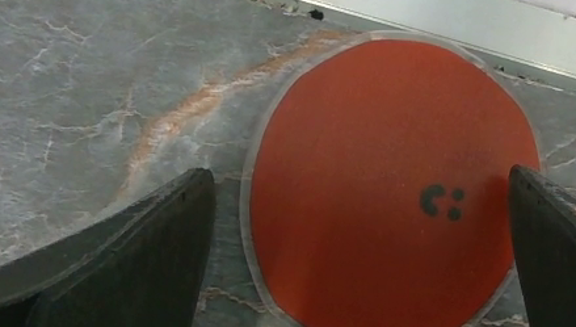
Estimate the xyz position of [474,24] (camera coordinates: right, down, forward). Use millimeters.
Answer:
(61, -45, 177)

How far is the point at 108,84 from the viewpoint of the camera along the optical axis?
0.166 metres

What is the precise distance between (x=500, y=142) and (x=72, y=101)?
119 millimetres

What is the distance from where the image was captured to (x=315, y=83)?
6.17 inches

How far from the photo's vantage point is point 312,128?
15.5 centimetres

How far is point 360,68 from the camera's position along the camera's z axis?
15.5cm

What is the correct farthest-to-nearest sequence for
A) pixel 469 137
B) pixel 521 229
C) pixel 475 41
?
pixel 475 41 > pixel 469 137 > pixel 521 229

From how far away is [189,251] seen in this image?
133mm

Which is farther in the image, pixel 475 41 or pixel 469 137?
pixel 475 41

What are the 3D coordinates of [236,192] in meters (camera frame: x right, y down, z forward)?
(-0.013, 0.007, 0.158)

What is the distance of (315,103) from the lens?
15.6 cm

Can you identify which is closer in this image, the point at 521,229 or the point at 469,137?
the point at 521,229

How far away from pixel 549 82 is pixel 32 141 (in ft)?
0.508

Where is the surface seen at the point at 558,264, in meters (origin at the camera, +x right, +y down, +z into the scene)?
(0.052, 0.020, 0.105)

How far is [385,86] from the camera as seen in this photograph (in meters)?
0.154

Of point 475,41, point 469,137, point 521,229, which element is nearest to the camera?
point 521,229

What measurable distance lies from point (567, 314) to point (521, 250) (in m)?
0.030

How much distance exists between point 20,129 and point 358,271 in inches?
3.95

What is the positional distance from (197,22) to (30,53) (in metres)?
0.047

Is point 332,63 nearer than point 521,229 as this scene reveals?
No

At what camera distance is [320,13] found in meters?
0.183

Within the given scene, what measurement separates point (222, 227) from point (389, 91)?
0.190 ft

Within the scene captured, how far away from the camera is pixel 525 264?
0.128m
